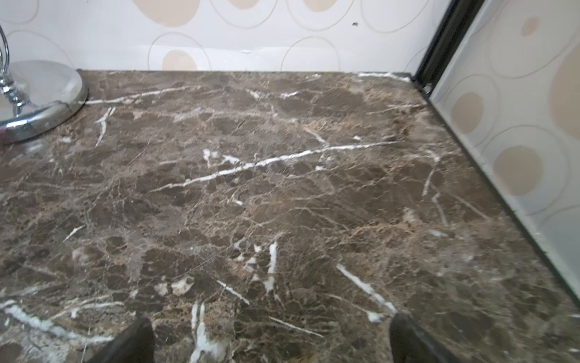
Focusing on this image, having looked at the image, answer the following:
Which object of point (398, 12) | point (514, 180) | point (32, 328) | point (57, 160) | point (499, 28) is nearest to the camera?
point (32, 328)

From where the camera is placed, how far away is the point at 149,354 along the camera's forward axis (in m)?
0.080

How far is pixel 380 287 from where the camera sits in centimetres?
19.2

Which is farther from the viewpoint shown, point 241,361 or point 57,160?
point 57,160

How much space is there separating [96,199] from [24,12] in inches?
13.06

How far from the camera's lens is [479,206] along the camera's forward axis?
0.253 meters

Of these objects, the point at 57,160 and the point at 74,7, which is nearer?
the point at 57,160

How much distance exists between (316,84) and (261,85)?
0.083 m

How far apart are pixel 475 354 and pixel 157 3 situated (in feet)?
1.645

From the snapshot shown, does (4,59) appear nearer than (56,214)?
No

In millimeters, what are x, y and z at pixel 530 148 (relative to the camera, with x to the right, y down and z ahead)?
(279, -35, 307)

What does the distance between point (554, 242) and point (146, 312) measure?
40.7 centimetres

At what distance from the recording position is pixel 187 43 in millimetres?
380

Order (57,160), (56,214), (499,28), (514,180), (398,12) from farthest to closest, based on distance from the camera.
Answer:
(398,12)
(499,28)
(514,180)
(57,160)
(56,214)

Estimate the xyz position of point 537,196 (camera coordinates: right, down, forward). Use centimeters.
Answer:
(28.0, 1.7, 29.8)

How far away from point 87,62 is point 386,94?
18.69 inches

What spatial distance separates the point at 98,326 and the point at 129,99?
26.5 cm

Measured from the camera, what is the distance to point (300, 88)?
0.362m

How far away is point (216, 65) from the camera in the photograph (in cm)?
40.7

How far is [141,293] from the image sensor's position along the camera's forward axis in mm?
168

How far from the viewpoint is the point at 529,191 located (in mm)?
306

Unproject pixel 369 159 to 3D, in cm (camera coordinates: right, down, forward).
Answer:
(8.8, -2.2, 28.0)

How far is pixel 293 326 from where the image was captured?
167 mm
